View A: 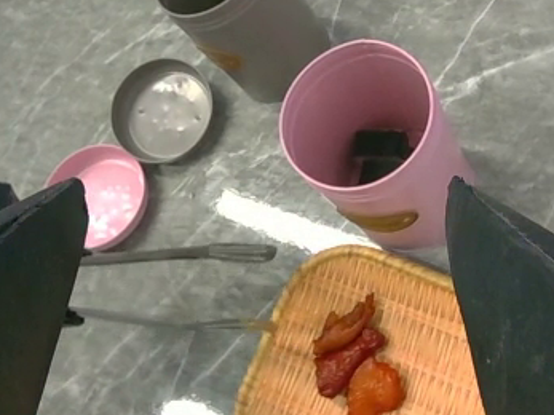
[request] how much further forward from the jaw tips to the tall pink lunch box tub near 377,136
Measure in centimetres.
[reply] 23.4 centimeters
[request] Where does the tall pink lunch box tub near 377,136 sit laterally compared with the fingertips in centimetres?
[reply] 7.8 centimeters right
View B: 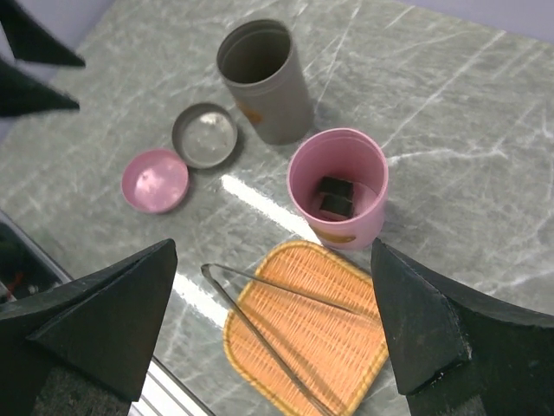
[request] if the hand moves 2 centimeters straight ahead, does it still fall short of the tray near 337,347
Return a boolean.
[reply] true
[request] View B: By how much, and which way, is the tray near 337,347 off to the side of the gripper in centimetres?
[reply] 7.5 centimeters right
